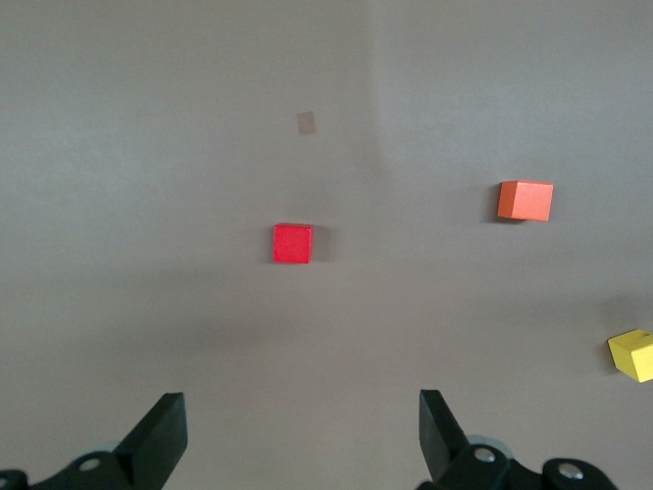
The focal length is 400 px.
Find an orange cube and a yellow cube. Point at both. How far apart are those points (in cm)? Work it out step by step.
Orange cube: pixel (524, 201), depth: about 51.1 cm
Yellow cube: pixel (632, 354), depth: about 53.6 cm
Difference across the image: about 26.1 cm
Depth difference = 53.6 - 51.1 = 2.5 cm
Straight-line distance = sqrt(difference across the image^2 + depth difference^2) = sqrt(26.1^2 + 2.5^2) = 26.2 cm
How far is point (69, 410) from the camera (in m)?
0.598
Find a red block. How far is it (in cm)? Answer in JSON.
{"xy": [293, 244], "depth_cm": 51.6}
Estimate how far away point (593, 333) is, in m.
0.580
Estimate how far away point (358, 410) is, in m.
0.596
